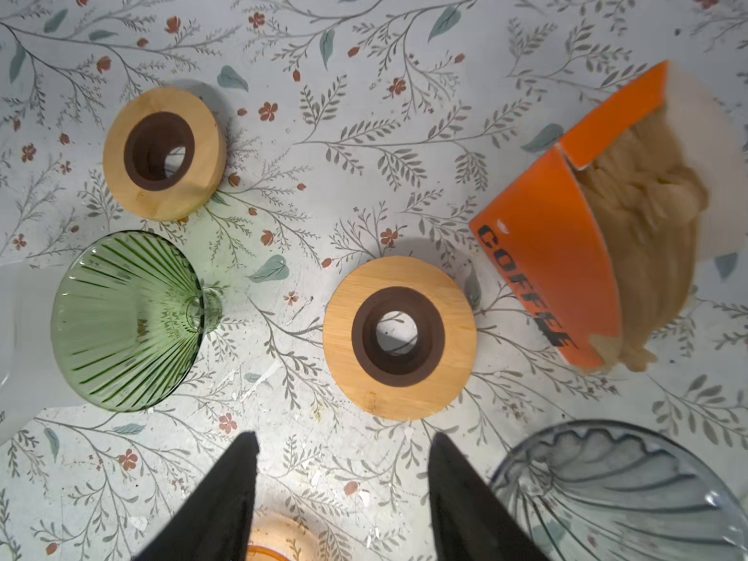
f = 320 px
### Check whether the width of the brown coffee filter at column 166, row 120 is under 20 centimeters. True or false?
True

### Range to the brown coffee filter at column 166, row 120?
It's roughly 25.4 centimeters from the lens.

